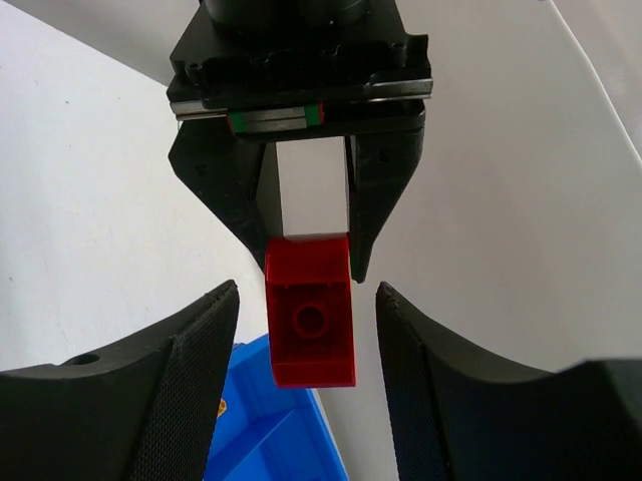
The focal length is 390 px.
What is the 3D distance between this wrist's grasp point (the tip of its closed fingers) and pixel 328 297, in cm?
1.0

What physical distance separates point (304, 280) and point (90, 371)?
0.280 feet

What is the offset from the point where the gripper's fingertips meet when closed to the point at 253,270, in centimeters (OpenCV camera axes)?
(-9.9, 2.0, 46.1)

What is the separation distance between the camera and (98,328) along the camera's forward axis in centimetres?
34.6

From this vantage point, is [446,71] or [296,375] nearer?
[296,375]

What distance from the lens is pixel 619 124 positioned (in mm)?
491

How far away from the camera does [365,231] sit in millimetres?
154

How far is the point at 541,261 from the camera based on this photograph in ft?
1.731

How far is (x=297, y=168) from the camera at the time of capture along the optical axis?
0.674m

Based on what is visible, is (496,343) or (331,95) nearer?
(331,95)

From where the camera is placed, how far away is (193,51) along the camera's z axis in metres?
0.121

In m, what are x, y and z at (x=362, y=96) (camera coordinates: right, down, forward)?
(0.012, -0.044, 0.116)

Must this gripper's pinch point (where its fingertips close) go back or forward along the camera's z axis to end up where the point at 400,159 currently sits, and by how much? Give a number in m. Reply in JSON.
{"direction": "back", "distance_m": 0.020}

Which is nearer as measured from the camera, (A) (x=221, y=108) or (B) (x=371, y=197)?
(A) (x=221, y=108)

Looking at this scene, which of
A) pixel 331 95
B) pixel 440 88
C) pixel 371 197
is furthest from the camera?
pixel 440 88

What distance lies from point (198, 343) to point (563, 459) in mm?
85

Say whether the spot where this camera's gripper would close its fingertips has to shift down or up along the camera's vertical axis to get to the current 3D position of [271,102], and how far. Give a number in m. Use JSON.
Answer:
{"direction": "up", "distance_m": 0.059}

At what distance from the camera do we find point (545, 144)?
1.727 feet

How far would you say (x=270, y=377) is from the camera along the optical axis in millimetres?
458

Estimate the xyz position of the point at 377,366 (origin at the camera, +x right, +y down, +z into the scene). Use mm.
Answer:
(88, 187, 613)

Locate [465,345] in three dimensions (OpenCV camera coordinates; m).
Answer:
(0.033, 0.023, 0.089)

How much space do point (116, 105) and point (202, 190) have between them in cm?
43.5

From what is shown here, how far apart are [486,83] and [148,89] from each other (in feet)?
1.589

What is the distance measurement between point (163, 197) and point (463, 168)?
1.366 feet

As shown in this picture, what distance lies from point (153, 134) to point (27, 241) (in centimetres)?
25.2

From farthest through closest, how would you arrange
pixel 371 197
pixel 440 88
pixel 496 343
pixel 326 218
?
pixel 326 218 → pixel 440 88 → pixel 496 343 → pixel 371 197

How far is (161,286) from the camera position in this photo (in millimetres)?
431
